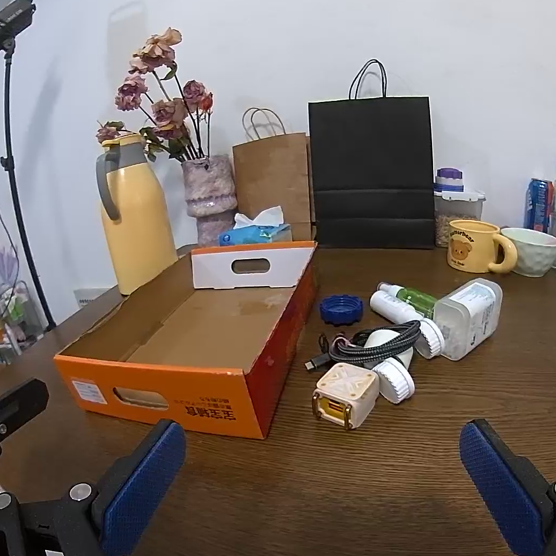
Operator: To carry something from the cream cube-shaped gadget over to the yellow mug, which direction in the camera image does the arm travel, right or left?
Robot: right
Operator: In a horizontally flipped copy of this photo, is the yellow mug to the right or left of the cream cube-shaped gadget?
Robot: left
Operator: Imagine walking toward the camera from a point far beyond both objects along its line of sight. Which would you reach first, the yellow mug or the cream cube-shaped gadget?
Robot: the yellow mug
